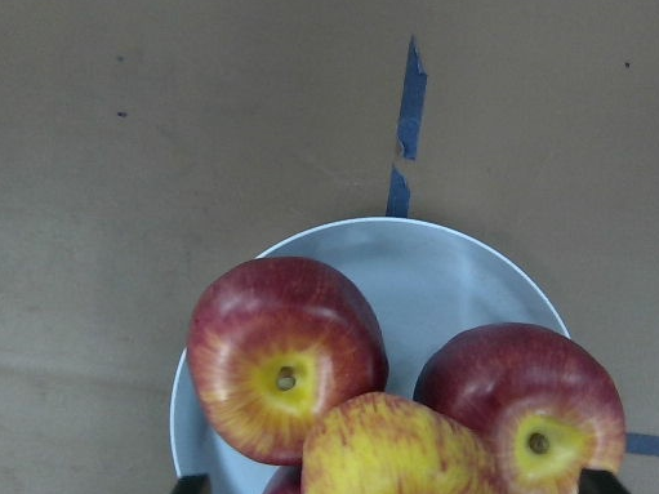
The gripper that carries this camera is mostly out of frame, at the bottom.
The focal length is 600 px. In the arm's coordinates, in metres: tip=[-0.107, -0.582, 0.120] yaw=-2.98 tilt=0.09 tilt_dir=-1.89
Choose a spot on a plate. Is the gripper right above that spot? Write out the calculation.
Plate: at (435, 283)
Where the gripper would land: (391, 488)
Gap right in the image ~ 0.031 m
Gap up in the image ~ 0.050 m
Image right, in the arm's axes = (cos(yaw), sin(yaw)) = (cos(-2.98), sin(-2.98)) = (-0.987, -0.161)
Image up, in the arm's axes = (-sin(yaw), cos(yaw)) = (0.161, -0.987)
Move = gap right * image right + gap up * image up = 0.031 * (-0.987, -0.161) + 0.050 * (0.161, -0.987) = (-0.023, -0.054) m
New position = tip + move = (-0.107, -0.582) + (-0.023, -0.054) = (-0.130, -0.636) m
Distance to move = sqrt((-0.023)**2 + (-0.054)**2) = 0.059 m
Lined up (within 0.02 m)? 0.059 >= 0.02, so no
